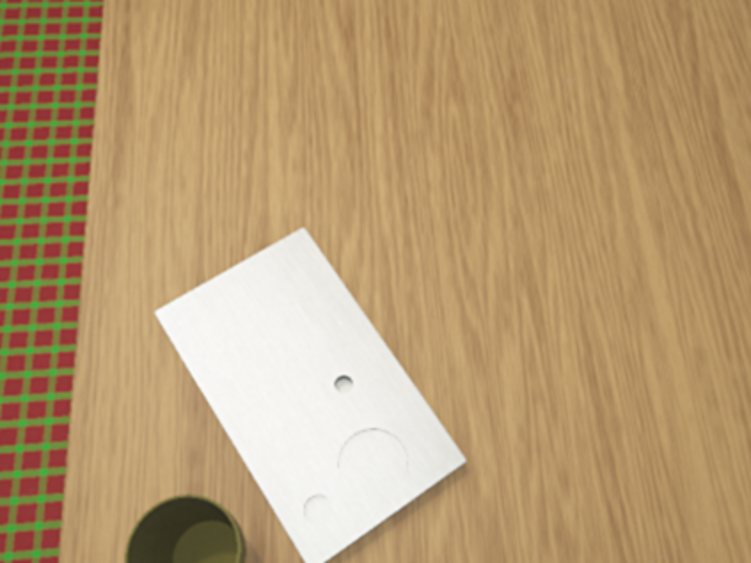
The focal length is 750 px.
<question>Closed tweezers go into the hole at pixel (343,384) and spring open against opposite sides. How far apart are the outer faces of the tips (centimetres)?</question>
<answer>about 1.3 centimeters</answer>
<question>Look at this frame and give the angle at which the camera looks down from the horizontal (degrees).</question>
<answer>about 68°</answer>
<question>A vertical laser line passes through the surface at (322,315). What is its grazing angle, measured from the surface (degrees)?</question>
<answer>about 90°</answer>
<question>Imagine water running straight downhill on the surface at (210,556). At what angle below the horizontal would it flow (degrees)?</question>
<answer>about 0°</answer>
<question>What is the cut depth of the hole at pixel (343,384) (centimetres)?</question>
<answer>about 1.2 centimeters</answer>
